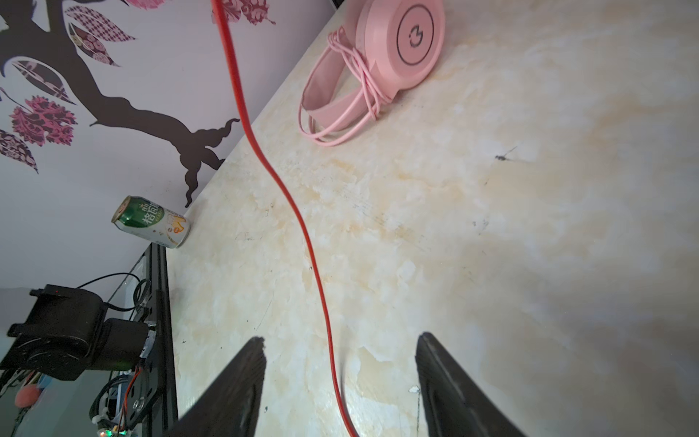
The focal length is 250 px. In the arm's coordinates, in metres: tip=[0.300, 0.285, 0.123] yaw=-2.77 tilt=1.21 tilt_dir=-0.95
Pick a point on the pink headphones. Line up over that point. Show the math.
Pink headphones: pixel (378, 65)
Going straight down, the gripper lands at: (425, 374)
Gap right in the image ≈ 0.032 m (measured in the arm's xy plane; from this camera angle, the point appears left of the landing spot)
Gap up in the image ≈ 0.257 m
Image right, in the arm's axes = (cos(yaw), sin(yaw)) = (cos(-2.77), sin(-2.77)) = (-0.932, -0.363)
Image up, in the arm's axes = (-sin(yaw), cos(yaw)) = (0.363, -0.932)
Move = gap right × image right + gap up × image up = 0.032 × (-0.932, -0.363) + 0.257 × (0.363, -0.932) = (0.063, -0.251) m
Target = tip + move = (0.300, 0.285) + (0.063, -0.251) = (0.363, 0.034) m
Length of the move = √(0.063² + (-0.251)²) = 0.259 m
Lined up before moving (within 0.02 m)? 0.259 ≥ 0.02, so no
